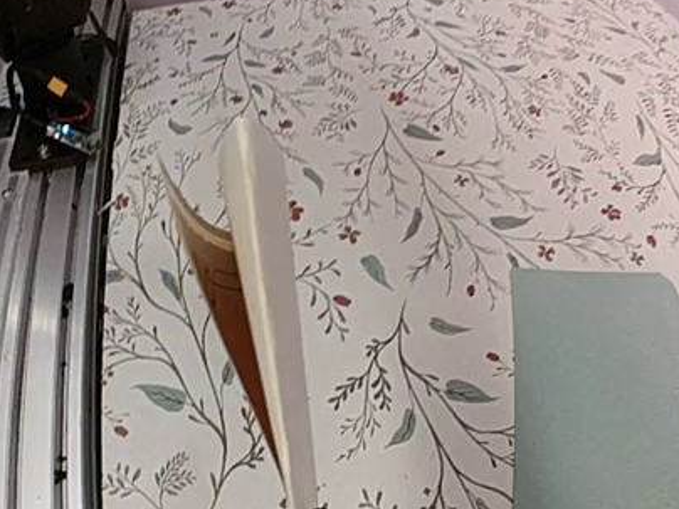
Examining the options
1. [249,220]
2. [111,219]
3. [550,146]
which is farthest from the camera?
[550,146]

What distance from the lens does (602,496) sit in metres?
0.283

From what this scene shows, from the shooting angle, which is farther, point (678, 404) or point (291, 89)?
point (291, 89)

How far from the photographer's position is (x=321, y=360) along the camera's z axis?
33.4 cm

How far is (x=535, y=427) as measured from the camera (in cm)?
30.9

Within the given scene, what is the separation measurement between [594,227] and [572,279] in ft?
0.189

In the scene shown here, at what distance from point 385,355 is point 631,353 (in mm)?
164

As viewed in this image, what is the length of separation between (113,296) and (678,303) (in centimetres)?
39.3

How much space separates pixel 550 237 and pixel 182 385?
0.891 feet

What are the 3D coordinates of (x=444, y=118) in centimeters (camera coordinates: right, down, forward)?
(9.1, -11.6, 47.8)

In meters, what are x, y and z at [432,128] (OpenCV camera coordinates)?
(0.079, -0.105, 0.467)

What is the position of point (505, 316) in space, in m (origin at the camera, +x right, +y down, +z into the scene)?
(0.106, 0.040, 0.356)

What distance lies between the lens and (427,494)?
285 mm

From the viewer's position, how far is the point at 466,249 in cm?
38.9

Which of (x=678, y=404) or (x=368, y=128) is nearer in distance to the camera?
(x=678, y=404)

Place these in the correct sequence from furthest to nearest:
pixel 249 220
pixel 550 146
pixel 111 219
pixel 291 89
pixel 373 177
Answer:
pixel 291 89 > pixel 550 146 > pixel 373 177 > pixel 111 219 > pixel 249 220

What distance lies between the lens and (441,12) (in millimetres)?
599

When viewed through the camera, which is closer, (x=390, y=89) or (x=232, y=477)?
(x=232, y=477)

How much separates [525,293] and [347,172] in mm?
160

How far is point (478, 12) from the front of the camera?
60.3 centimetres

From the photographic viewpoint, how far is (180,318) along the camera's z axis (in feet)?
1.140

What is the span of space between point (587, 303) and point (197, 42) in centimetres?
43.8

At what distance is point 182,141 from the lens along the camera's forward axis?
1.470ft
